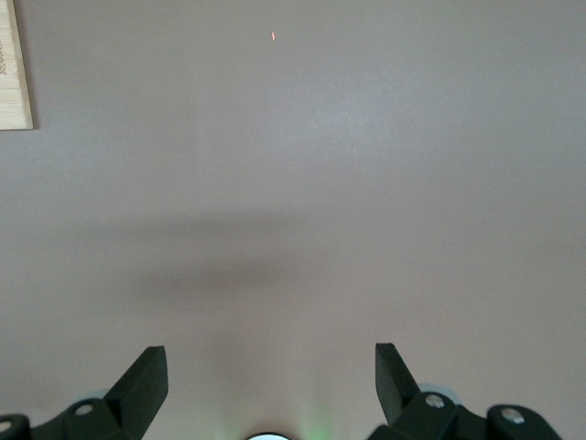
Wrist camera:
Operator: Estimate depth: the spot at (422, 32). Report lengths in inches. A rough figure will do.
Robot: 23 inches
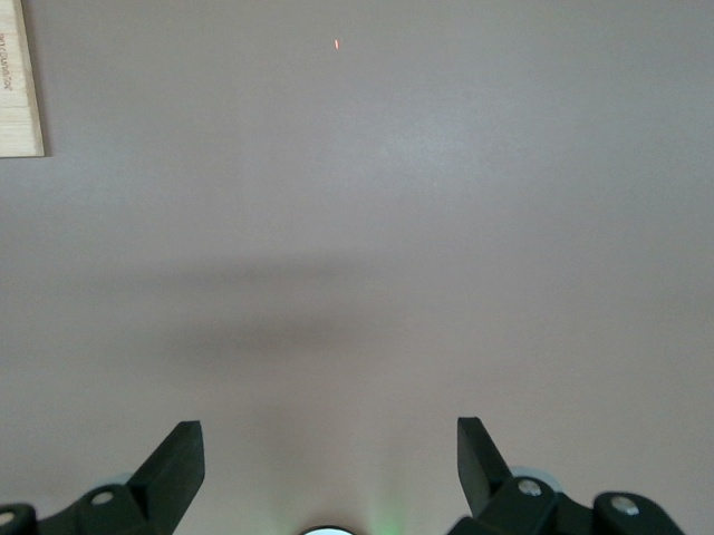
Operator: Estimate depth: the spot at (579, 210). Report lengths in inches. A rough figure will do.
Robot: 24 inches
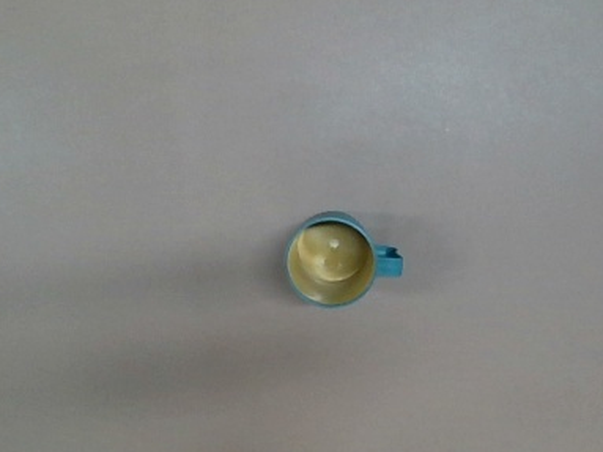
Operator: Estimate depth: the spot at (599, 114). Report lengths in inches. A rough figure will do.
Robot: 23 inches
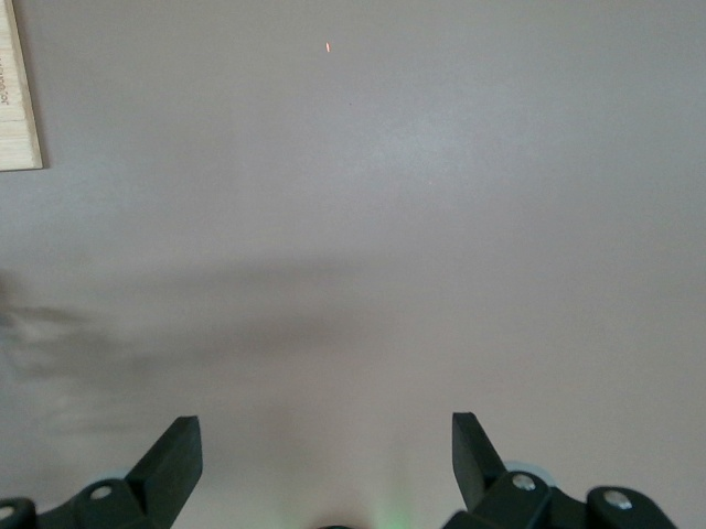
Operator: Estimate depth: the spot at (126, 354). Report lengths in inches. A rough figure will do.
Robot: 26 inches
